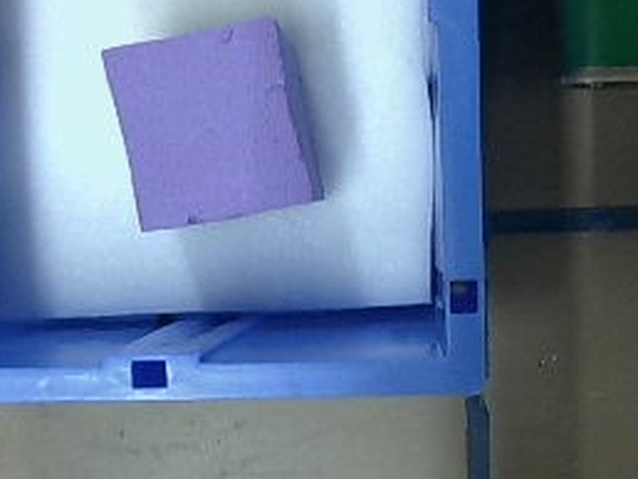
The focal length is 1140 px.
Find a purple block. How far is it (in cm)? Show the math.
Location: (213, 119)
Edge pixels: (195, 34), (231, 218)
Apparent size = √((231 − 195)² + (218 − 34)²) = 187 px
Physical size ≈ 6.1 cm
Depth = focal length × physical size ÷ apparent size = 1140 × 6.1 ÷ 187 = 37.2 cm
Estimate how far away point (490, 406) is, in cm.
48.0
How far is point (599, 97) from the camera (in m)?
0.461
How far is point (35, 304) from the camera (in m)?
0.445
